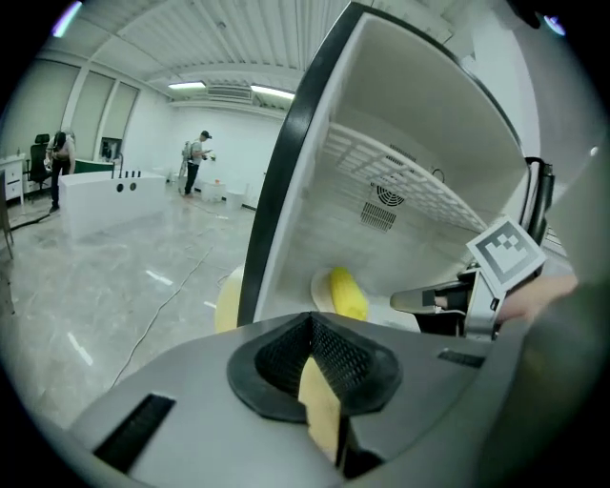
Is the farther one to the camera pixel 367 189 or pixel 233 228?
pixel 233 228

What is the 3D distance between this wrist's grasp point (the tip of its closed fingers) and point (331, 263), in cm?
25.7

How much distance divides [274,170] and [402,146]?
33.7 cm

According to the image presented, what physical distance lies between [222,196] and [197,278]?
2.867m

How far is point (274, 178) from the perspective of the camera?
4.23 inches

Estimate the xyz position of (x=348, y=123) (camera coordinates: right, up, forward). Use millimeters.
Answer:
(87, 251, 244)

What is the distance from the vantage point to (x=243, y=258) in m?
1.609

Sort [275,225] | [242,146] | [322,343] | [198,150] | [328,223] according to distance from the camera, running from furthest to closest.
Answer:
[242,146]
[198,150]
[328,223]
[275,225]
[322,343]

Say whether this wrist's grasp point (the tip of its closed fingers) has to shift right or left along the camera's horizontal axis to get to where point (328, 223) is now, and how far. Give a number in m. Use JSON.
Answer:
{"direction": "right", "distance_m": 0.042}

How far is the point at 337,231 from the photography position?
1.102ft

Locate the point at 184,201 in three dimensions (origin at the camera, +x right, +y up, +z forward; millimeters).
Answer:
(-2580, 879, 2440)

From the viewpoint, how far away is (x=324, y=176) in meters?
0.294

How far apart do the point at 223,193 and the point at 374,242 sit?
380.3 cm

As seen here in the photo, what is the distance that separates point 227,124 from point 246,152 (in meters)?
0.953

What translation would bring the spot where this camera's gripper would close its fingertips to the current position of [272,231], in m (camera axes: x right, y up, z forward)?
(-0.038, 0.064, 0.012)

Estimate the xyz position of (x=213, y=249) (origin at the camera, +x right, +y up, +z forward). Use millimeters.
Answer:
(-1098, -71, 1513)

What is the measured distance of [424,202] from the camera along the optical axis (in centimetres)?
23.7

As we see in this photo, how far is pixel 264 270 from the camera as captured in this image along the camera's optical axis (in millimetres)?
135

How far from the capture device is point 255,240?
12.5cm

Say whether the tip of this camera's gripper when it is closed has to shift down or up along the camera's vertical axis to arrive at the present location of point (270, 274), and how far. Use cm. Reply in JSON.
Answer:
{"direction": "up", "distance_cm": 2.2}

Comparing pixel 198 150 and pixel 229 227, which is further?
pixel 198 150

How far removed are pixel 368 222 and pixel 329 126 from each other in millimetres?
250

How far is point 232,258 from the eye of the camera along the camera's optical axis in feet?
4.970

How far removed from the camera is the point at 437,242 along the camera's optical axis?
0.302 meters

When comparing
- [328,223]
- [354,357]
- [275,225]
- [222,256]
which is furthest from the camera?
[222,256]

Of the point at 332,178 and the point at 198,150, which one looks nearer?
the point at 332,178

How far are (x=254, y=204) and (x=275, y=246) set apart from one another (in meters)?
3.813
